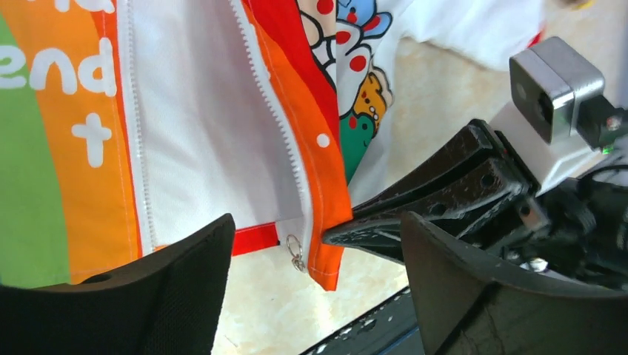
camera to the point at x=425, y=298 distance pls 11.4 centimetres
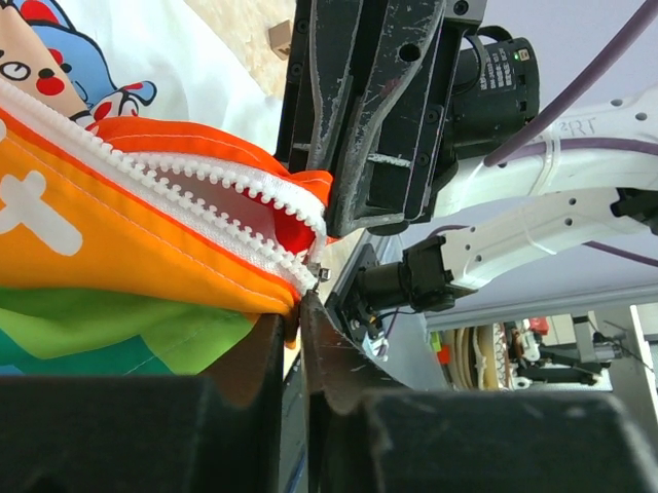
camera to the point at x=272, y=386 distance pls 8.5 centimetres
